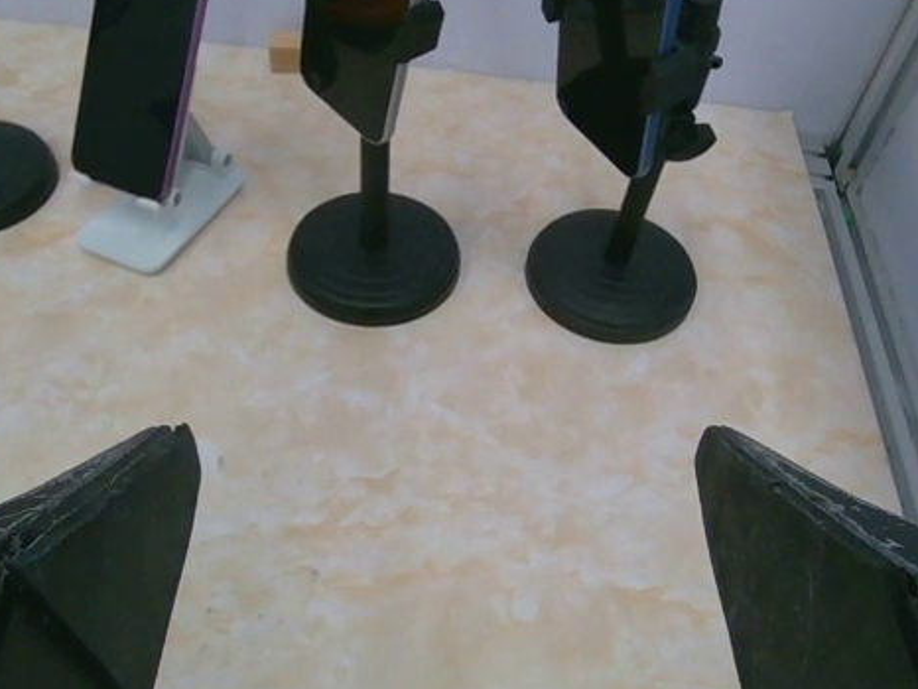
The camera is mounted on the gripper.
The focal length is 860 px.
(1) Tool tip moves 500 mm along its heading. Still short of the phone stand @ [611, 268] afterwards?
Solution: No.
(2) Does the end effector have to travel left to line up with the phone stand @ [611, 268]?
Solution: No.
